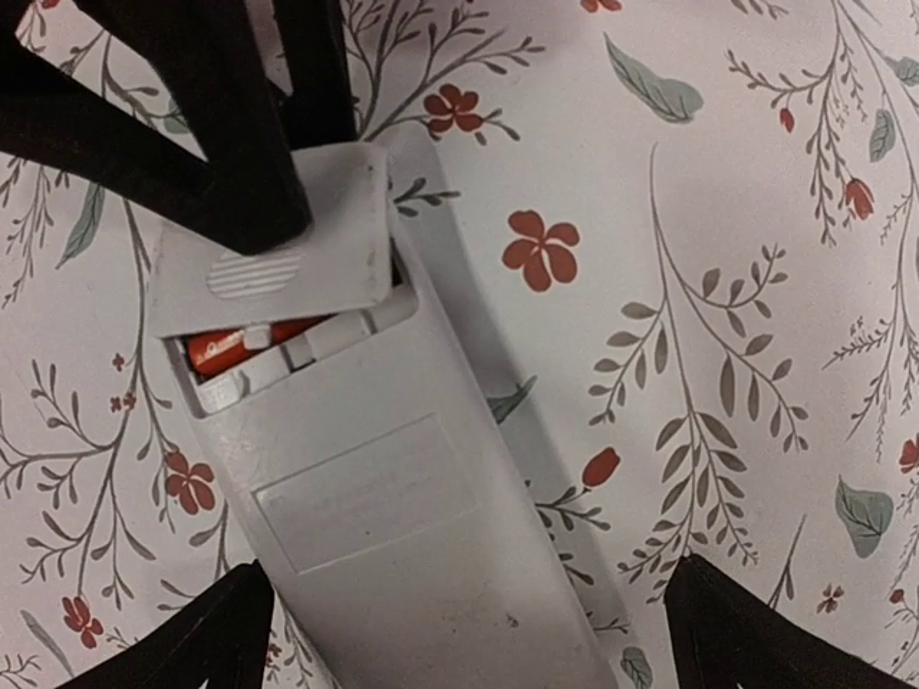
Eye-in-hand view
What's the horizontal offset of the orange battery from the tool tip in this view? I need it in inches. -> 1.8 in left.
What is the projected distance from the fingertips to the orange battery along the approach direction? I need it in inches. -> About 0.5 in.
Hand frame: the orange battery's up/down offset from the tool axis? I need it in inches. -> 2.0 in up.
